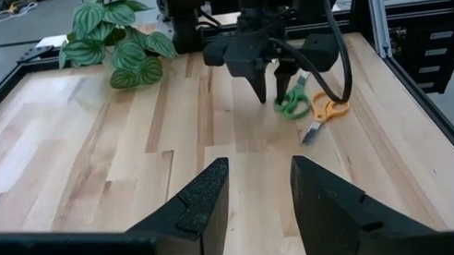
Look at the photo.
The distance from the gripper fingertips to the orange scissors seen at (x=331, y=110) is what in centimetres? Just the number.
35.8
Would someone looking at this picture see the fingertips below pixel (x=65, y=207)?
no
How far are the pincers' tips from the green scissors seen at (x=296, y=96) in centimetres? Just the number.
37.5
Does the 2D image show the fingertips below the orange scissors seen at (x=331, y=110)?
yes
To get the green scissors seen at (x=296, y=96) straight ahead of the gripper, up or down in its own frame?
down
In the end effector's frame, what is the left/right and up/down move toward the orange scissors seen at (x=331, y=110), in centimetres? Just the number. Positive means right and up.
(13.5, -8.6)
